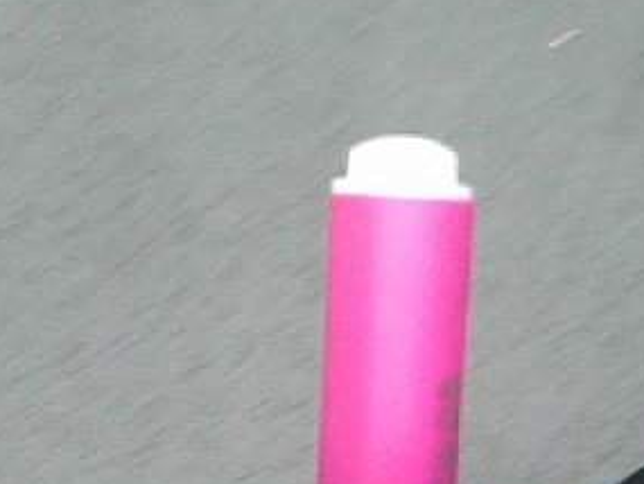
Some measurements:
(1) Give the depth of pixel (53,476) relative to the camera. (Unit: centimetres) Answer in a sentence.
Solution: Seen from the camera, pixel (53,476) lies at a depth of 35.1 centimetres.
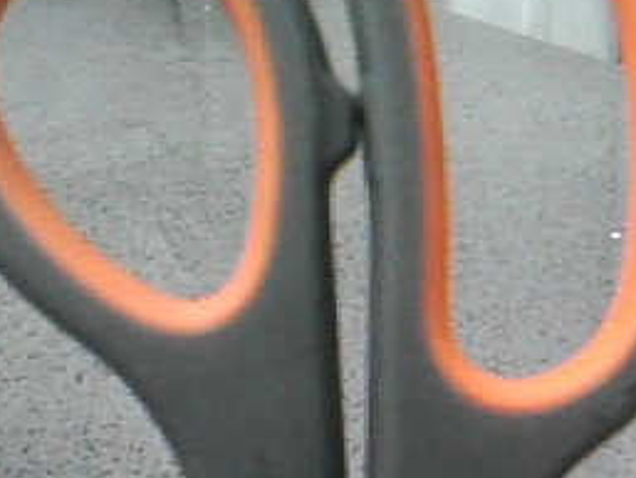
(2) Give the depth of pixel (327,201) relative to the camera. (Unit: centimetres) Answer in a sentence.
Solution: Seen from the camera, pixel (327,201) lies at a depth of 9.8 centimetres.
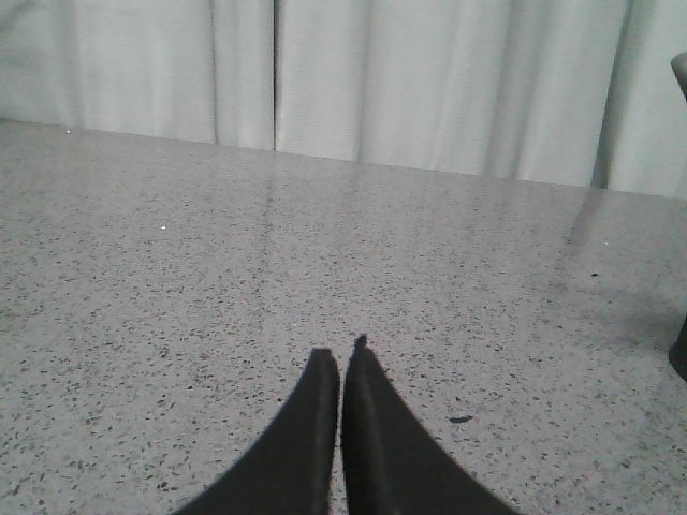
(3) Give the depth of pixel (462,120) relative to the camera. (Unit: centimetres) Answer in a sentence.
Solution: Seen from the camera, pixel (462,120) lies at a depth of 63.0 centimetres.
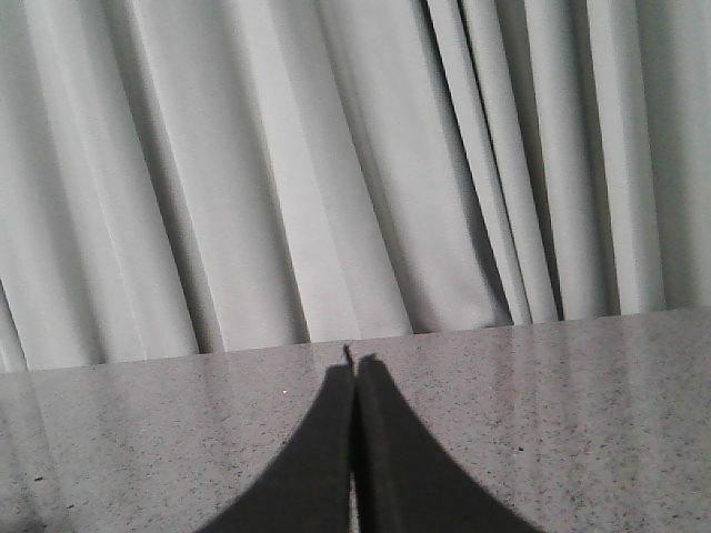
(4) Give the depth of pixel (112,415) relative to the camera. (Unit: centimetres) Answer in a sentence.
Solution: Seen from the camera, pixel (112,415) lies at a depth of 56.1 centimetres.
